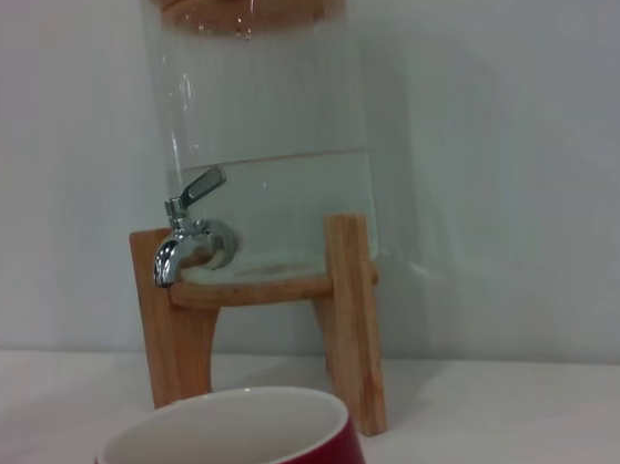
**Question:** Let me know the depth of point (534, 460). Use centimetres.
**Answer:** 36.5cm

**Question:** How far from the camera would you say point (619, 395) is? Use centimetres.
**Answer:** 44.8cm

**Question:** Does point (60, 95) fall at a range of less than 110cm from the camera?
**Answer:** Yes

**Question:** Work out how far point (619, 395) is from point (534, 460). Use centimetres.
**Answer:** 12.0cm

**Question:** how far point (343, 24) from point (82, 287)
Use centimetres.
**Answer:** 46.9cm

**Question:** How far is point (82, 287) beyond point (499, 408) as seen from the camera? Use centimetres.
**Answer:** 32.6cm

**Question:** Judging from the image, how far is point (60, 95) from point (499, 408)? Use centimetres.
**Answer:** 56.3cm

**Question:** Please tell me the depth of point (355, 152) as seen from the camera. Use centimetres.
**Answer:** 47.0cm

